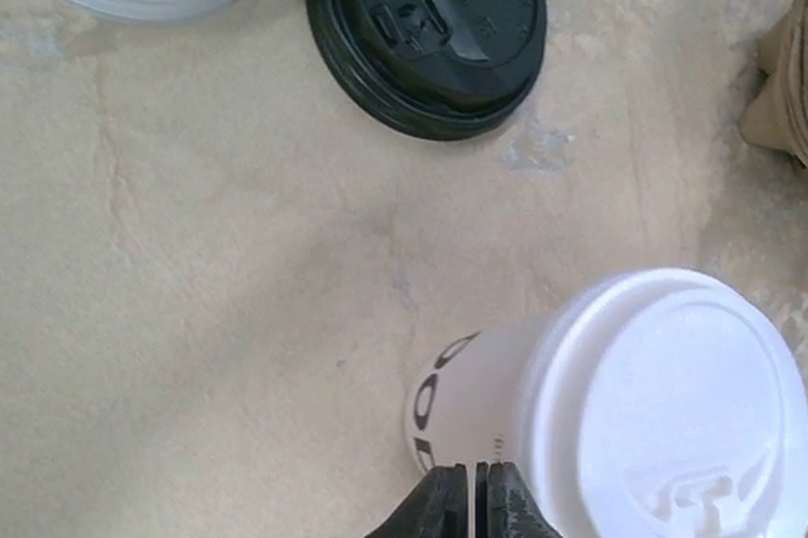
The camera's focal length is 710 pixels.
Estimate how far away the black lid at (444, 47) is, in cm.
25.6
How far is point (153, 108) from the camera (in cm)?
22.0
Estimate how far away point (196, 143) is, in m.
0.226
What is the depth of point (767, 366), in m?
0.183
